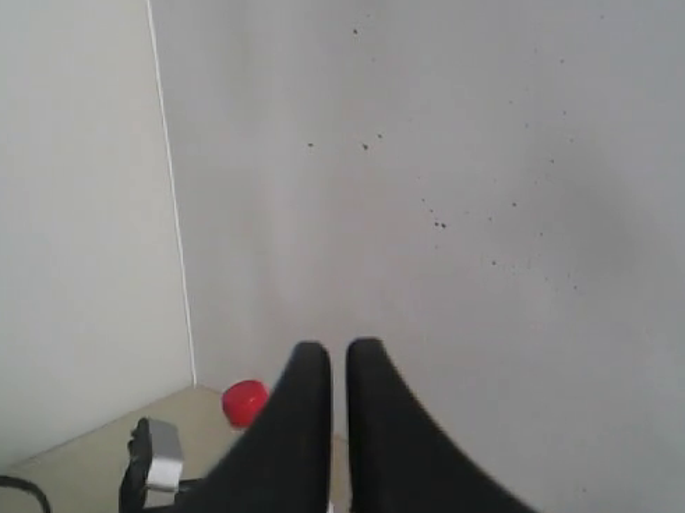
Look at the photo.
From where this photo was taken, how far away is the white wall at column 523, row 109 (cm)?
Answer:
The depth is 69.8 centimeters.
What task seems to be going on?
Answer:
The gripper may be moving toward some small objects near the wall, but the exact task isn't clear.
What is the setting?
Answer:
A plain corner with pale, speckled walls
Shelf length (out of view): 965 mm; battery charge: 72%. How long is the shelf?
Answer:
The shelf is 965 mm long.
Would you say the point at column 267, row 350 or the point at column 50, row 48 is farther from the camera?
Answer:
The point at column 267, row 350 is more distant.
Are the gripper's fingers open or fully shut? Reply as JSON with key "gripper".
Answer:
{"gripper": "open"}
